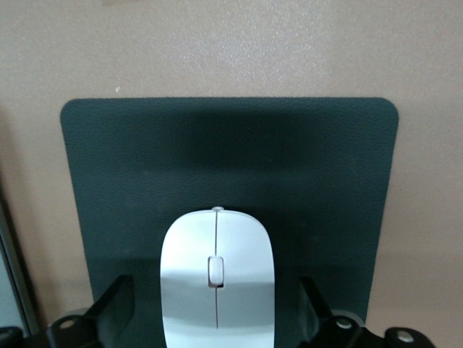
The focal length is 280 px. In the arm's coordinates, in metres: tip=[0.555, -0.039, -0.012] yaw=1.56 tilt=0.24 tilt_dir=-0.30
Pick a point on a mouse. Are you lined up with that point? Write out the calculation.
Mouse: at (216, 279)
Spot straight below the gripper: (216, 283)
Error right in the image ≈ 0.004 m
Error up in the image ≈ 0.020 m
Image right, in the arm's axes = (cos(yaw), sin(yaw)) = (cos(1.56), sin(1.56)) = (0.011, 1.000)
Image up, in the arm's axes = (-sin(yaw), cos(yaw)) = (-1.000, 0.011)
Move = error right × image right + error up × image up = 0.004 × (0.011, 1.000) + 0.020 × (-1.000, 0.011) = (-0.020, 0.004) m
Goal = tip + move = (0.555, -0.039) + (-0.020, 0.004) = (0.535, -0.035) m
Length of the move = √((-0.020)² + 0.004²) = 0.02040 m
Lined up (within 0.02 m)? 0.02040 ≥ 0.02, so no
